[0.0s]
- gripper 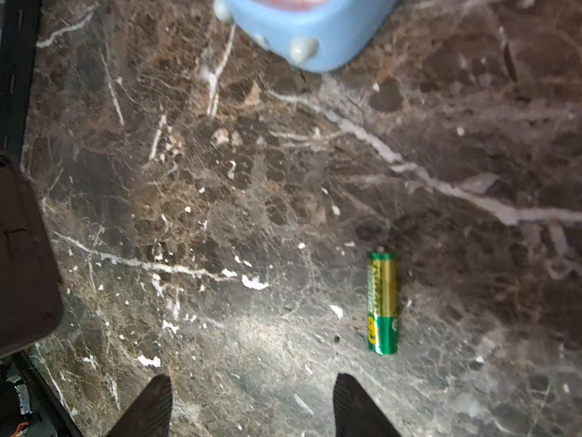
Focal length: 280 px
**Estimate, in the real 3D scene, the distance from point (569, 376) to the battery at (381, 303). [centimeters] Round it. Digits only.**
7

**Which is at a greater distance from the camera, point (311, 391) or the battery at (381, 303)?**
point (311, 391)

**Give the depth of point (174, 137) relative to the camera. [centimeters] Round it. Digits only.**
22

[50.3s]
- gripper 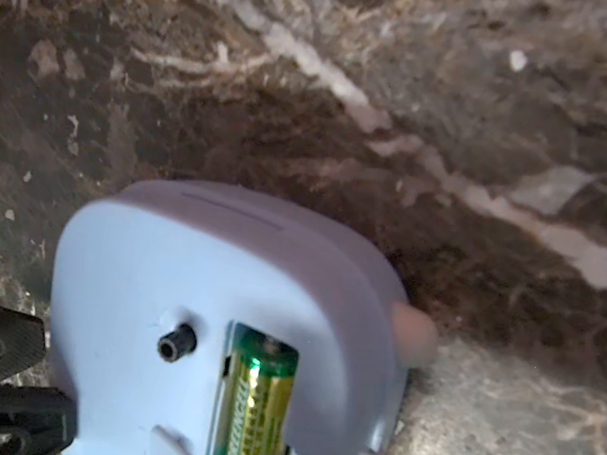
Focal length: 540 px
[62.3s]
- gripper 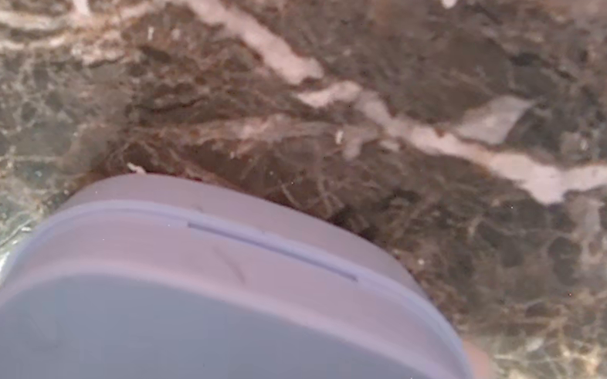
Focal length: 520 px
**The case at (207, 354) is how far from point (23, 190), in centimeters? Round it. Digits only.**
6

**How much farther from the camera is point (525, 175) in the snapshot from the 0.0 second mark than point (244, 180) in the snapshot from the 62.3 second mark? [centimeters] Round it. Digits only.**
3

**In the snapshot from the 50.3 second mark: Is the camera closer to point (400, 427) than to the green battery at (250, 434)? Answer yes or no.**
No.

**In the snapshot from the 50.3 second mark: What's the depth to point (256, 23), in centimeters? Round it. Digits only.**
14

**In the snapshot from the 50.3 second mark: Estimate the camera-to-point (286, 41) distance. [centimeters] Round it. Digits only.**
14

